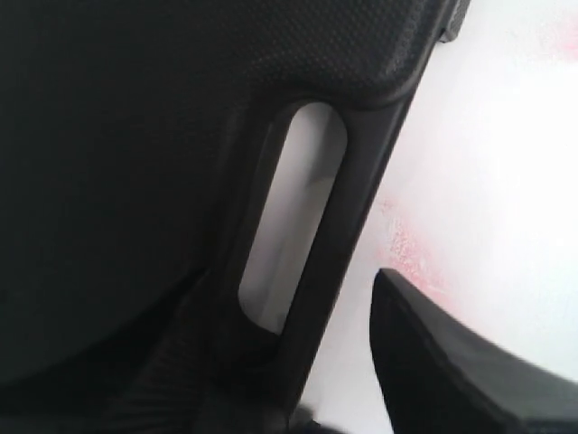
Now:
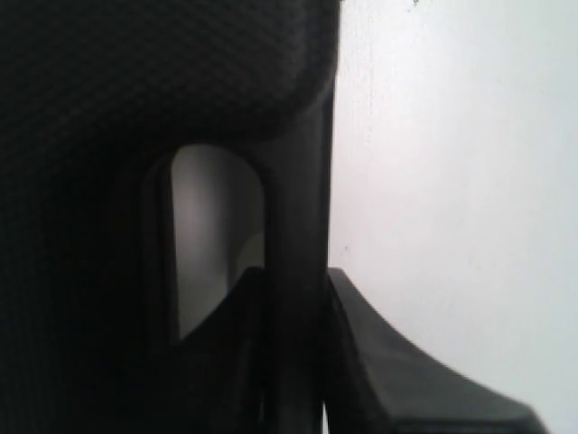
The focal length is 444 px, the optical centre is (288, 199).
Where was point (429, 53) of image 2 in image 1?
out of view
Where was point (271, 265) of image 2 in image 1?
moved
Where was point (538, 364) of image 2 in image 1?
out of view
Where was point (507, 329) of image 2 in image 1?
out of view
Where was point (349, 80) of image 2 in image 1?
out of view
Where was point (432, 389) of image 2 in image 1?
on the gripper
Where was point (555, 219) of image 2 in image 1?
out of view
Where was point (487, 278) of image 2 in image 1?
out of view
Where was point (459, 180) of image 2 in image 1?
out of view
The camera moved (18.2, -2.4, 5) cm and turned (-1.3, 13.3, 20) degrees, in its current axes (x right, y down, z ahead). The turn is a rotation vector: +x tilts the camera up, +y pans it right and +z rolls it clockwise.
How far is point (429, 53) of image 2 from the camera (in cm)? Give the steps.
Same point in image 1: out of view, so can't triangulate
Depth by eye: about 13.3 cm
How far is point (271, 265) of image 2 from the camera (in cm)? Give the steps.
Same point in image 1: it moved, so can't triangulate
Depth by eye: about 8.6 cm
